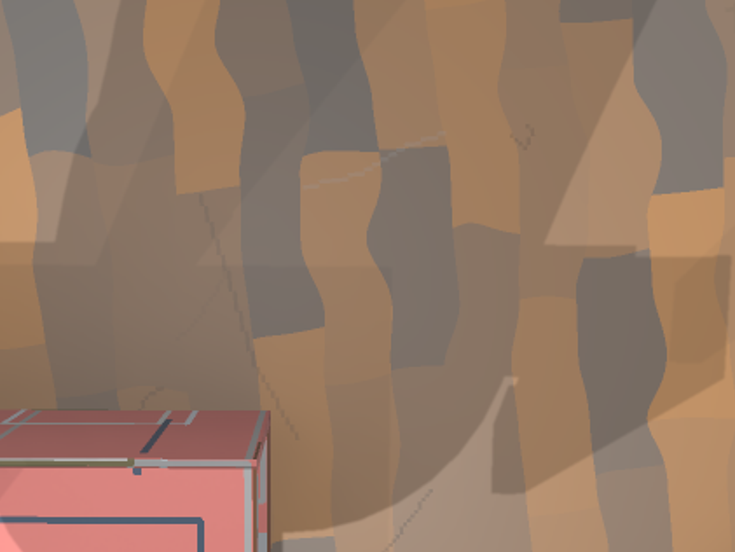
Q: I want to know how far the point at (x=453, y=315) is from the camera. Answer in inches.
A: 5.5 in
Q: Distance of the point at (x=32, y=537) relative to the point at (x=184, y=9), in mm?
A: 82 mm
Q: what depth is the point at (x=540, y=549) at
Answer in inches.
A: 5.6 in
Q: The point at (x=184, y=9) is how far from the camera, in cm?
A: 13.3 cm
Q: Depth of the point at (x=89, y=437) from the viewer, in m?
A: 0.120 m
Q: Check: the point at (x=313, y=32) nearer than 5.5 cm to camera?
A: no
